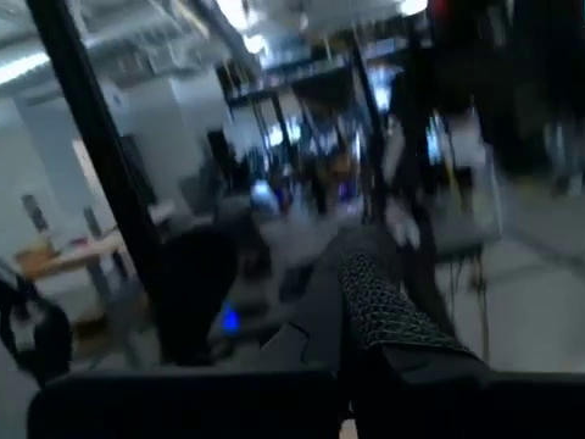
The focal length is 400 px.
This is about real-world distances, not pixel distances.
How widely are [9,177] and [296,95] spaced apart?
3.305 metres

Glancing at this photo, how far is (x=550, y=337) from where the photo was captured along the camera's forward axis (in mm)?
1968

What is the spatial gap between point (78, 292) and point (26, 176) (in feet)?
5.614

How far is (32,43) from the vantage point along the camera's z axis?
4105mm

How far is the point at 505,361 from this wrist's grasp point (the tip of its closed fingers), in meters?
2.175

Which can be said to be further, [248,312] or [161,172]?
[161,172]

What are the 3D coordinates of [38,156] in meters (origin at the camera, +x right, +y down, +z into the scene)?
(-2.757, -0.682, 4.311)

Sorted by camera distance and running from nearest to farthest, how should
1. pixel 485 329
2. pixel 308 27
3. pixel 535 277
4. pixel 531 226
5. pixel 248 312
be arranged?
pixel 248 312 < pixel 485 329 < pixel 535 277 < pixel 531 226 < pixel 308 27

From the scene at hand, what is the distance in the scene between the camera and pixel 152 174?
490.8cm

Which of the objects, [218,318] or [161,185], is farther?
[161,185]

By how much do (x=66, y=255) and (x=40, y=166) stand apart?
8.277 ft

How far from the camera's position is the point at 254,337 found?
102.3cm

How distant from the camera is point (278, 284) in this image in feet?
3.919

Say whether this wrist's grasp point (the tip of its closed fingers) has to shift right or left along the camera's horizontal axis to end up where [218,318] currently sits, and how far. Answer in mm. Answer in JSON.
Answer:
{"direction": "left", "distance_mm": 218}

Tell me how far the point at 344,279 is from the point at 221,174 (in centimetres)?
490.1

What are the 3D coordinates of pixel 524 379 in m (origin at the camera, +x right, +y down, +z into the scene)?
(0.021, 0.014, 0.035)

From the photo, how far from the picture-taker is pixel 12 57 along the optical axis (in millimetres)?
4101

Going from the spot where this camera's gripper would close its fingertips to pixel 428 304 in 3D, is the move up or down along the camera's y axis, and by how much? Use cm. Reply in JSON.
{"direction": "down", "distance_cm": 10.7}

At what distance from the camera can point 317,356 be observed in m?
0.062

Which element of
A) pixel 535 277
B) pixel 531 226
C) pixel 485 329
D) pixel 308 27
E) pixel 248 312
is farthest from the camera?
pixel 308 27

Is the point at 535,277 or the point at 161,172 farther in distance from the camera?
the point at 161,172

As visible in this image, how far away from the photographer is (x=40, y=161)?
431.4cm

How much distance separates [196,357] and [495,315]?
2.194 metres

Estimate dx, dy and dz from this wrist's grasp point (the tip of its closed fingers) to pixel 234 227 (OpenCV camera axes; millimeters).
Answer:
(-243, 13, 1473)

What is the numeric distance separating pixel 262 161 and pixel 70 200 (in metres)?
2.200

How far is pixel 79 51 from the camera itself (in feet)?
1.577

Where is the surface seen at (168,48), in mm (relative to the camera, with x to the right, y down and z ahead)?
(-1449, -2009, 4642)
